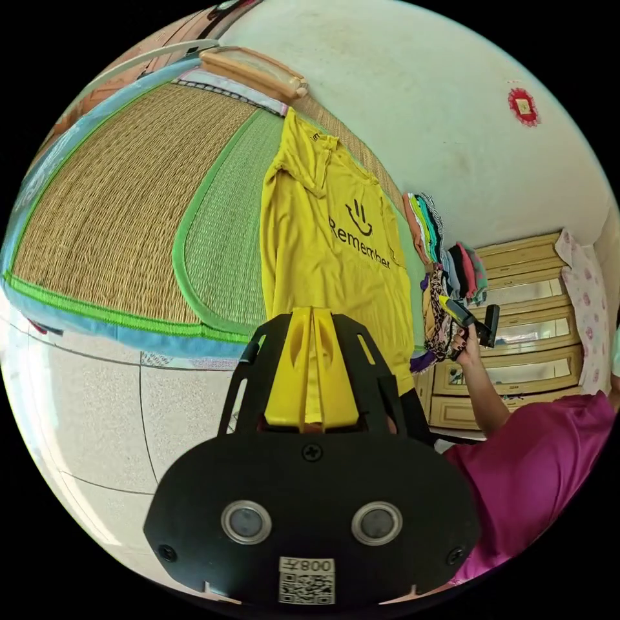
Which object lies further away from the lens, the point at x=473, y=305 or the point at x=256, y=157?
the point at x=473, y=305
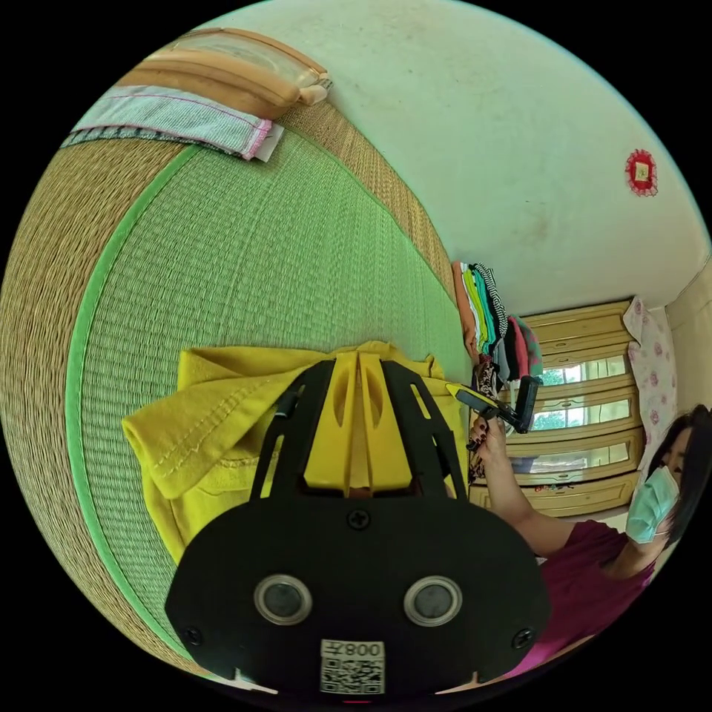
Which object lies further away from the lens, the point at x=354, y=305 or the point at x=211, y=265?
the point at x=354, y=305
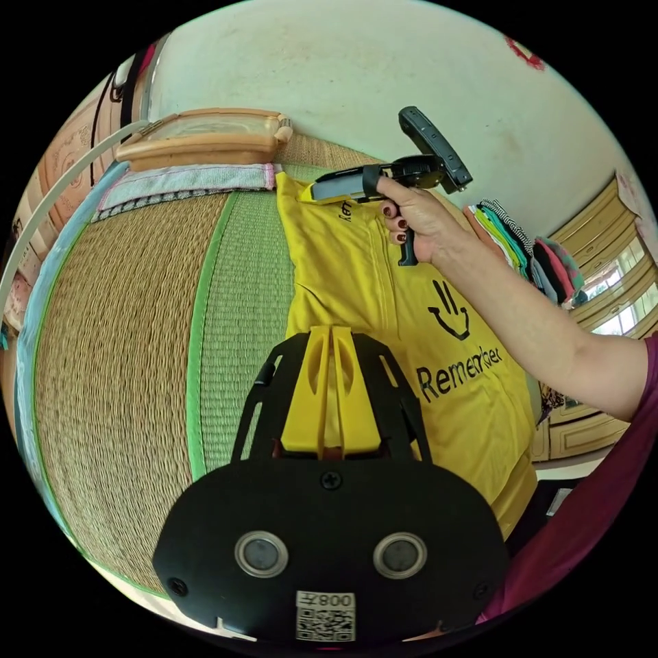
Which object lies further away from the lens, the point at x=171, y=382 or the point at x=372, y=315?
the point at x=372, y=315
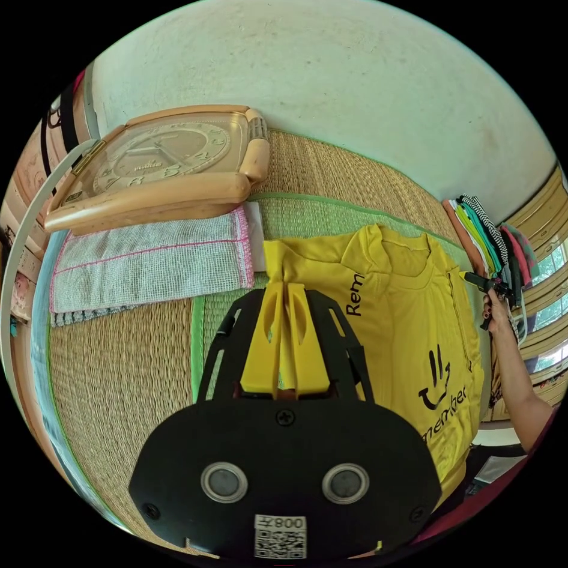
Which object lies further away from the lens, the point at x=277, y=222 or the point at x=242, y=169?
the point at x=277, y=222
